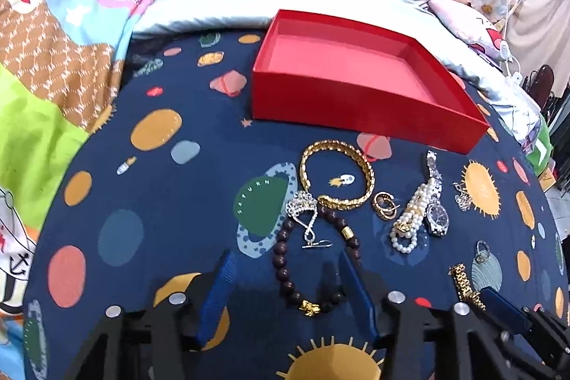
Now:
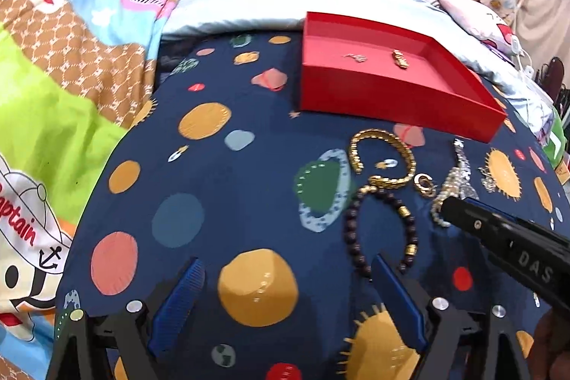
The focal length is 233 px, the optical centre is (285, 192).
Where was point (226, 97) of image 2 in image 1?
[180, 103]
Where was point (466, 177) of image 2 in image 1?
[437, 194]
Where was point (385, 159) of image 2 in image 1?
[341, 174]
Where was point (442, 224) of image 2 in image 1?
[402, 250]
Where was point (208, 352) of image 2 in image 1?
[146, 371]
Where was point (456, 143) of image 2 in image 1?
[429, 155]
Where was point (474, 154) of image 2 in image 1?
[449, 168]
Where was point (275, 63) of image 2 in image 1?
[238, 65]
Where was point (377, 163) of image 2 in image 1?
[332, 179]
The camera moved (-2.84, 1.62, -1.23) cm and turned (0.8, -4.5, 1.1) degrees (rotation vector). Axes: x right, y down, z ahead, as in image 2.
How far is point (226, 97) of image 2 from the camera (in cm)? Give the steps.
In image 1: (180, 103)
Lens distortion: too large to triangulate
Depth ≈ 23.0 cm
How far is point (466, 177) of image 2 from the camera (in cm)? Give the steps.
In image 1: (437, 194)
Lens distortion: too large to triangulate
Depth ≈ 17.3 cm
